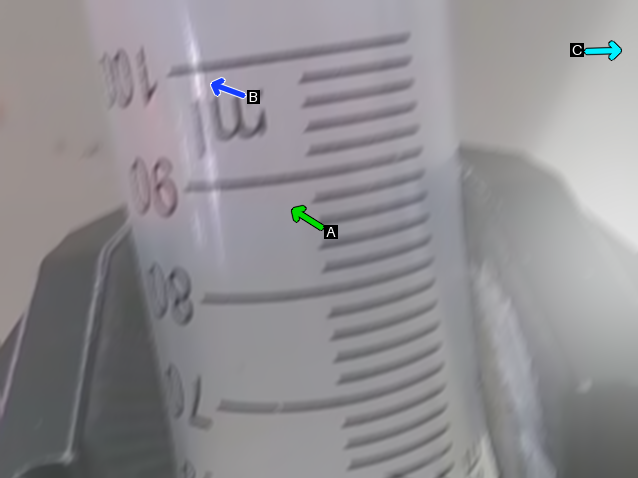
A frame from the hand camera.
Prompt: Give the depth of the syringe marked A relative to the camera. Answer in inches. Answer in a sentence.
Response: Seen from the camera, the syringe marked A lies at a depth of 3.0 inches.

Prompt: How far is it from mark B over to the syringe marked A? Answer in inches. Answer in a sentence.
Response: distance from mark B to the syringe marked A is roughly 0.5 inches

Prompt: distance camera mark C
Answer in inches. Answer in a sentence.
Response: The estimated depth of mark C from the camera is 4.1 inches.

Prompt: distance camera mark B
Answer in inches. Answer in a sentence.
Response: The distance from the camera to mark B is 2.9 inches.

